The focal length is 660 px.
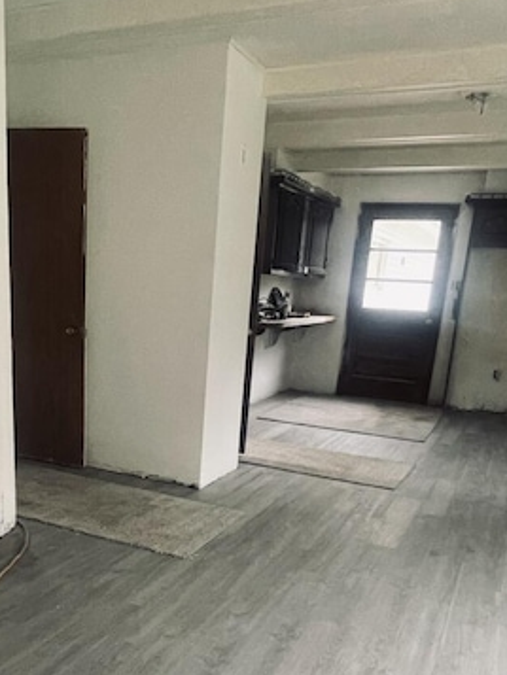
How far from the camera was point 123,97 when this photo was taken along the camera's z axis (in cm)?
455

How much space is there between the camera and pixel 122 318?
4598mm

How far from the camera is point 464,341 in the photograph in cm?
864

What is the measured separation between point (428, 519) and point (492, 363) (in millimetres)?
4601

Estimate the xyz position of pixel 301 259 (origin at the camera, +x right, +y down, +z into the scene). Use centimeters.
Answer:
(47, -73, 772)

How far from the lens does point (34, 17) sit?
4.10 metres

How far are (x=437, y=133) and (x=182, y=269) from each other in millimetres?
2714

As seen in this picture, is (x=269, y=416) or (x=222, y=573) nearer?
(x=222, y=573)

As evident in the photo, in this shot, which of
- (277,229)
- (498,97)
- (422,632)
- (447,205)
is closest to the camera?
(422,632)

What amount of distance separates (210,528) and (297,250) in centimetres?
432

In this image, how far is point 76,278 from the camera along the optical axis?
4683 millimetres

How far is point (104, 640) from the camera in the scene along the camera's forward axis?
2396 millimetres

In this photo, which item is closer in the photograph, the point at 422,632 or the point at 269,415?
the point at 422,632

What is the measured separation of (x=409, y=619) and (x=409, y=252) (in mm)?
6462

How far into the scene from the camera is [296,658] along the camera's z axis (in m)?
2.43

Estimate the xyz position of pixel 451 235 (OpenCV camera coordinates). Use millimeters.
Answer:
(2249, -1041, 8680)

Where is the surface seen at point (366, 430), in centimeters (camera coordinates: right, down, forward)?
(113, 103, 697)

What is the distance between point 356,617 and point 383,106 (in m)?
4.33

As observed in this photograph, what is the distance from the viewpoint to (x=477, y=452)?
6.39 metres

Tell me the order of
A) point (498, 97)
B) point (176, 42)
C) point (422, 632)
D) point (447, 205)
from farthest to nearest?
point (447, 205) > point (498, 97) > point (176, 42) > point (422, 632)

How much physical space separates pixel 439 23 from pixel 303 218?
11.8ft

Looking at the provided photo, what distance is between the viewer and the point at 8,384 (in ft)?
11.2

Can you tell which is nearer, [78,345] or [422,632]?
[422,632]
